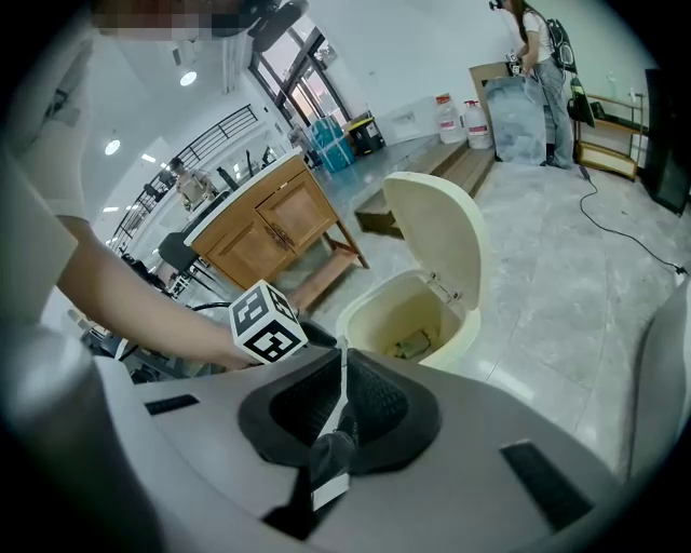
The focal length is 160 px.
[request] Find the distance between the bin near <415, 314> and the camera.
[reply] 50.8 centimetres
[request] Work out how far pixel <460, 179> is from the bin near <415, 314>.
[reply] 122.8 centimetres
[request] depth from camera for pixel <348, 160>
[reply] 246.2 centimetres
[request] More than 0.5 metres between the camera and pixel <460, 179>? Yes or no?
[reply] yes
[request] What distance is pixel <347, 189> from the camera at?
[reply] 155.8 centimetres
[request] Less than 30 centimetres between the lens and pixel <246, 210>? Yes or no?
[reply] no
